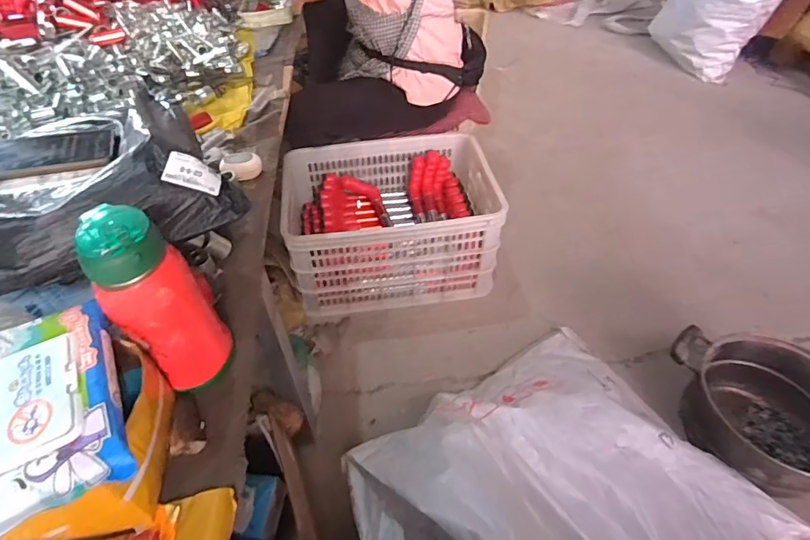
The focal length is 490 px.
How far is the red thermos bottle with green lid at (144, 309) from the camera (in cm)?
45.4
